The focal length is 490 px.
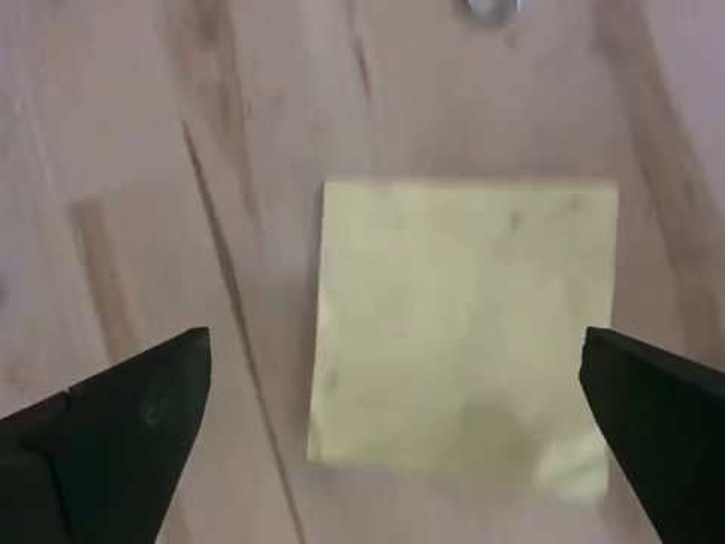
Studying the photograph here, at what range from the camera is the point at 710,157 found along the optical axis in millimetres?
128

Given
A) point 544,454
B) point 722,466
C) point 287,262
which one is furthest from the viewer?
point 287,262

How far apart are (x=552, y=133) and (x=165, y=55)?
0.113 meters

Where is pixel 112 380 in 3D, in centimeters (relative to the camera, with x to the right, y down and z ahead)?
(-4.0, 1.7, 7.8)

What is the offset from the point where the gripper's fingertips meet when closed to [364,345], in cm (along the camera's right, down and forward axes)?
(-0.9, 0.3, 3.0)

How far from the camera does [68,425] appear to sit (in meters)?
0.064

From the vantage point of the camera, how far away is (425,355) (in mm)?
137

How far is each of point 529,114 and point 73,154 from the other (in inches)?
5.30

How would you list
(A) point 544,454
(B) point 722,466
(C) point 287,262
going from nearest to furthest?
(B) point 722,466
(A) point 544,454
(C) point 287,262

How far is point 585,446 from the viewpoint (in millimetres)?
118

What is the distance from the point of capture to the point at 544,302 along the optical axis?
131 millimetres

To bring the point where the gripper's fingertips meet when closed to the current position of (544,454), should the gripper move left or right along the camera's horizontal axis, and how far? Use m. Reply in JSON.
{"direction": "right", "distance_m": 0.035}

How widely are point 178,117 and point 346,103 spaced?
0.050 m

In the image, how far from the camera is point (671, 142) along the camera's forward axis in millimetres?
129

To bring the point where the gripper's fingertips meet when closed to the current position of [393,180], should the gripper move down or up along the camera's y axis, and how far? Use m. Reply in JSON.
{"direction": "up", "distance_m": 0.043}

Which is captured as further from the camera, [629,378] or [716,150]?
[716,150]

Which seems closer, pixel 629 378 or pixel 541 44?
pixel 629 378

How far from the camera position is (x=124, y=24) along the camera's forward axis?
0.145 metres

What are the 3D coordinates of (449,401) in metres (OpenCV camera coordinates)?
(0.023, 0.035, 0.134)

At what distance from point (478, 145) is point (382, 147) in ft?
0.086

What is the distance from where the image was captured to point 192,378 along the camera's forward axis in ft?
0.312

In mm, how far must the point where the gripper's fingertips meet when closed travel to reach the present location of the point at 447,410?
34

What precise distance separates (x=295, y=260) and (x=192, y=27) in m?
0.074

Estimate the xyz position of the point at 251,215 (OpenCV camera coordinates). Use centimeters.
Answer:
(-3.2, -1.6, 14.3)

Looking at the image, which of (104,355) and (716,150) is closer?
(716,150)

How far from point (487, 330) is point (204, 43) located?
0.115m

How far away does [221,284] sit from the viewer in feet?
0.477
